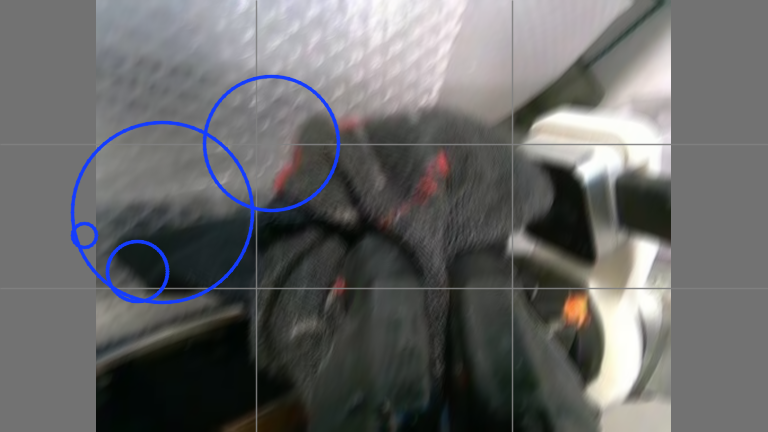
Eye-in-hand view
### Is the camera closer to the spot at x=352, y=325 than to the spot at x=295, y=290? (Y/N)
Y

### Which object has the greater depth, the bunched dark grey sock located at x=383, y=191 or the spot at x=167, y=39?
The spot at x=167, y=39 is further away.

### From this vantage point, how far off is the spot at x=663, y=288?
Around 20.1 centimetres.

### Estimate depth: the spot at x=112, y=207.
About 19.3 centimetres from the camera.

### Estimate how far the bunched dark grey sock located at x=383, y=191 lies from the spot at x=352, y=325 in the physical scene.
It comes to 3.5 centimetres.

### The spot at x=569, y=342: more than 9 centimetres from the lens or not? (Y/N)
Y

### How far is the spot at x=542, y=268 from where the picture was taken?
Approximately 17.3 centimetres.

